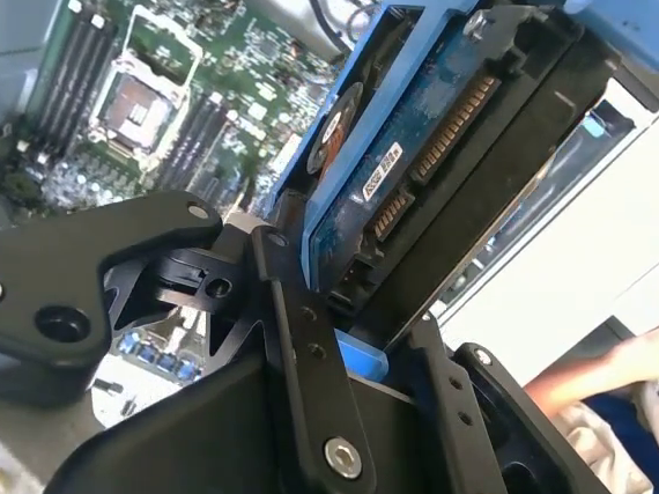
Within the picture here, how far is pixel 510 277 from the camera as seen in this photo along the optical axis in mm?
584

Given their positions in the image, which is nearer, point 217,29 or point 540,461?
point 540,461

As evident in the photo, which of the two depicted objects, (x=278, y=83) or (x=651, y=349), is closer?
(x=278, y=83)

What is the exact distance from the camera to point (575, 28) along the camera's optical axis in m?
0.085

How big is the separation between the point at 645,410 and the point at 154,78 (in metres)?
1.185

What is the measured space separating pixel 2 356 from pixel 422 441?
70 millimetres

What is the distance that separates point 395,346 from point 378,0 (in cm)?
38.9

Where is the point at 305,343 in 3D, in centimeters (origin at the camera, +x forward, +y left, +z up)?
(8.4, 0.4, -1.8)

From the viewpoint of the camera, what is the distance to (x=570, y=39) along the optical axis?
0.086 meters

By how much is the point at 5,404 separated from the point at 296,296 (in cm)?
5.3

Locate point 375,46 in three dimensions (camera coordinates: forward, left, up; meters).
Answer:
(0.171, -0.017, 0.074)

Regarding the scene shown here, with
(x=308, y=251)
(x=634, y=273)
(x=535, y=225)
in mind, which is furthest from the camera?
(x=634, y=273)

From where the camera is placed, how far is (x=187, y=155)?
469 millimetres

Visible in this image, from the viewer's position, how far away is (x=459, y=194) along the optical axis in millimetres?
99

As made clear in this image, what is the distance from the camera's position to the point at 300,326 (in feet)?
0.288

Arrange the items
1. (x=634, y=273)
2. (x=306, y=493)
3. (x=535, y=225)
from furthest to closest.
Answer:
1. (x=634, y=273)
2. (x=535, y=225)
3. (x=306, y=493)

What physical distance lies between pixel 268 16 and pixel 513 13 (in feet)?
1.243

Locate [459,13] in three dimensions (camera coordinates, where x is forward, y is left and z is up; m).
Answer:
(0.111, -0.031, 0.056)

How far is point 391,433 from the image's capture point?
8.5 cm

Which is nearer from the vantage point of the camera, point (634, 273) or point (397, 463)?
point (397, 463)

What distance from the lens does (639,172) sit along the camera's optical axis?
20.31 inches

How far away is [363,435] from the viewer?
72 mm

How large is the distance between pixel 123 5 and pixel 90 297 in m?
0.428
